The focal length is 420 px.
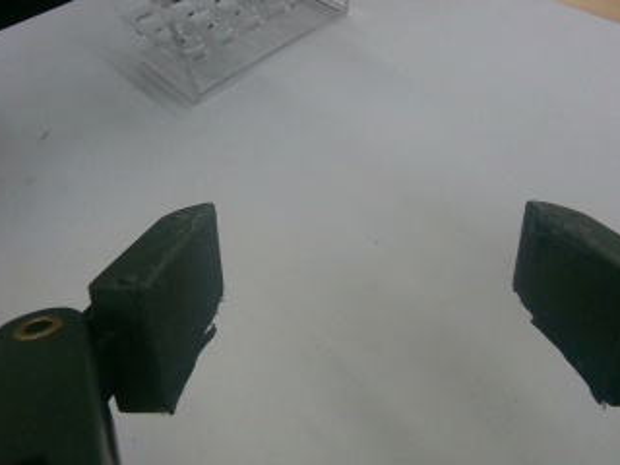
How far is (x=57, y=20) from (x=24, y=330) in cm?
40.0

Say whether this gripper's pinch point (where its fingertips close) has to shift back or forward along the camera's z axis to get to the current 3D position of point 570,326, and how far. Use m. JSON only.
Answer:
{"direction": "back", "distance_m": 0.030}

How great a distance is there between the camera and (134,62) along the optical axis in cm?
33.1

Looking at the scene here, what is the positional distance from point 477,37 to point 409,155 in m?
0.141

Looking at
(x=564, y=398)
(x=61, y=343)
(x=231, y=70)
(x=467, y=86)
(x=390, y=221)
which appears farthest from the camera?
(x=231, y=70)

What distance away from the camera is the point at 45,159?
0.912 feet

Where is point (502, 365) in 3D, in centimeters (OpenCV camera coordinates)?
(8.6, 5.9, 18.2)

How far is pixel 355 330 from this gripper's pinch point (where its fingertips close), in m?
0.094

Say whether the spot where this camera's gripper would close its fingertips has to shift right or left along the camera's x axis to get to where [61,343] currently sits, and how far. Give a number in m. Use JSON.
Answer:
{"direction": "left", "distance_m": 0.054}

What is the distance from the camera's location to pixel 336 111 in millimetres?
283

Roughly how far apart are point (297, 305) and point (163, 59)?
21.6 cm

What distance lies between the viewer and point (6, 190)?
265mm

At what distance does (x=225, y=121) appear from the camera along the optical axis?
0.286 meters

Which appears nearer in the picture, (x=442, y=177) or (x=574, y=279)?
(x=574, y=279)

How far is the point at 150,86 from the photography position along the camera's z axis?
0.313 m

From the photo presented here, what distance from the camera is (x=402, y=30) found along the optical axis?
0.331 meters

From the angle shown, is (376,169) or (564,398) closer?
(564,398)

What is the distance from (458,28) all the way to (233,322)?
286 millimetres

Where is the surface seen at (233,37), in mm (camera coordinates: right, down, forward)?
(-52, -135, 295)

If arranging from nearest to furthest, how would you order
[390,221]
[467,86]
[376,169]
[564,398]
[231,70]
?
[564,398]
[390,221]
[376,169]
[467,86]
[231,70]

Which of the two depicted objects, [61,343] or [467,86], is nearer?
[61,343]

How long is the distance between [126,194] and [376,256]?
152 mm

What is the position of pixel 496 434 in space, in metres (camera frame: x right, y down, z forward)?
(0.077, 0.083, 0.167)

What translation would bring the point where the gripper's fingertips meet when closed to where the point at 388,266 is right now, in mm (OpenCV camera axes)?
(24, 11, 103)

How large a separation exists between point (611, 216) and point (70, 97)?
1.177 feet

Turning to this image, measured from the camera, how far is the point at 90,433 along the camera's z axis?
0.166 feet

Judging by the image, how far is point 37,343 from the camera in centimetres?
6.5
